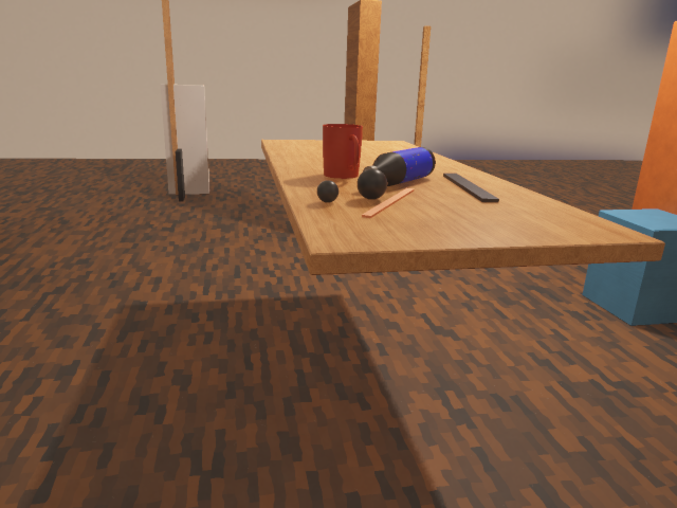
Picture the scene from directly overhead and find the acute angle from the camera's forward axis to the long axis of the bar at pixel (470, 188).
5 degrees
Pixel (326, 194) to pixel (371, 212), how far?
10 cm
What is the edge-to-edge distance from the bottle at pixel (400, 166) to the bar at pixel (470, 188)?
4 cm
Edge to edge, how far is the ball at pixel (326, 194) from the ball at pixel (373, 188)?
4 cm
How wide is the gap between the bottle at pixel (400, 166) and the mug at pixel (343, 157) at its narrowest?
4 cm
